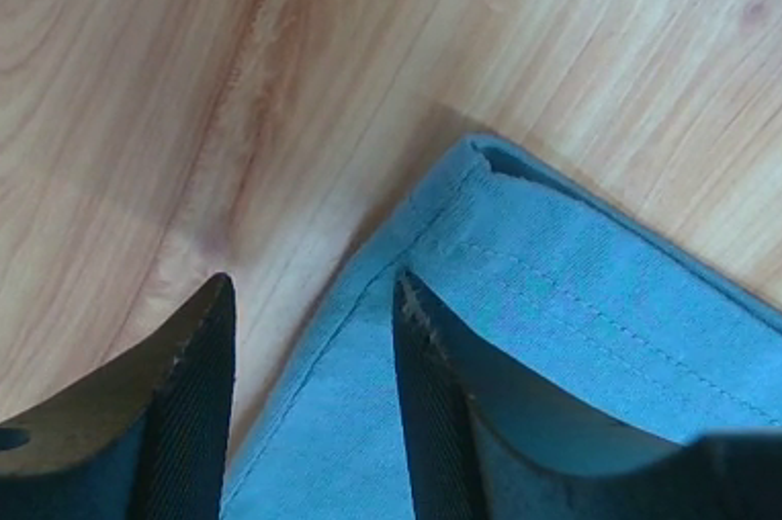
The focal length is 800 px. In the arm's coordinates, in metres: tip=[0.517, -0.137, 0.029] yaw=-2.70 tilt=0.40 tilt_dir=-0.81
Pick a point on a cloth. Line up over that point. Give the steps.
Cloth: pixel (559, 279)
Going straight down, the gripper lands at: (320, 279)
Error right in the image ≈ 0.045 m
Error up in the image ≈ 0.005 m
Image right, in the arm's axes = (cos(yaw), sin(yaw)) = (cos(-2.70), sin(-2.70)) = (-0.904, -0.427)
Image up, in the arm's axes = (-sin(yaw), cos(yaw)) = (0.427, -0.904)
Move = error right × image right + error up × image up = 0.045 × (-0.904, -0.427) + 0.005 × (0.427, -0.904) = (-0.039, -0.024) m
Target = tip + move = (0.517, -0.137) + (-0.039, -0.024) = (0.478, -0.161) m
Distance to move = √((-0.039)² + (-0.024)²) = 0.046 m
Already lined up (within 0.02 m)? 0.046 ≥ 0.02, so no
